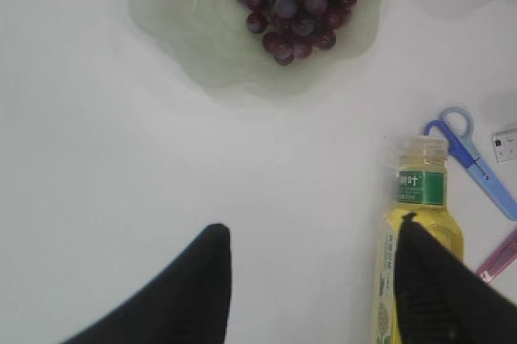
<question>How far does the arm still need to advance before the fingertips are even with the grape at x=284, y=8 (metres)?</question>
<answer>Roughly 0.283 metres.</answer>
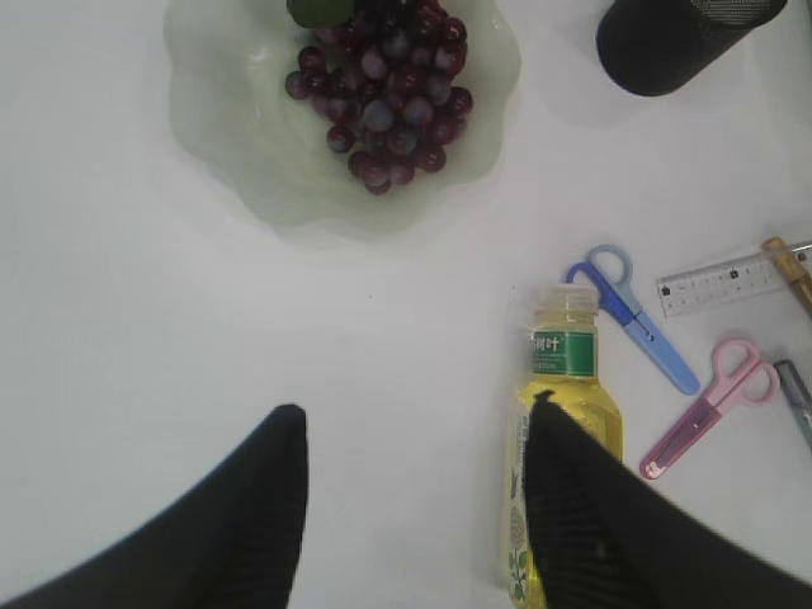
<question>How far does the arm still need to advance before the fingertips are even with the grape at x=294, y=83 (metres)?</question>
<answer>Roughly 0.341 metres.</answer>
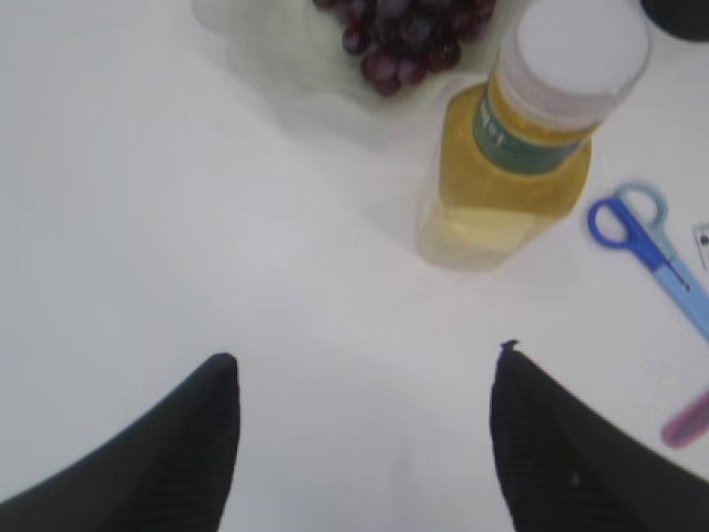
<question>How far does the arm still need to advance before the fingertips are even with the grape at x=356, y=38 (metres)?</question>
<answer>Roughly 0.275 metres.</answer>
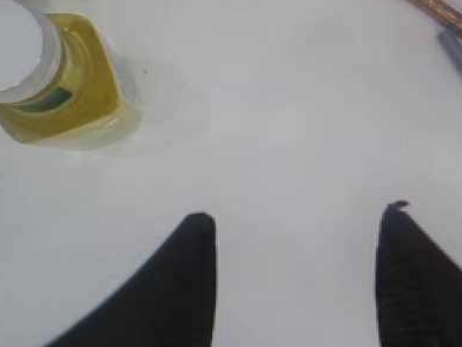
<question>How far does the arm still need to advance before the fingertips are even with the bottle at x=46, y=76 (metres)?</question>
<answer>Roughly 0.118 metres.</answer>
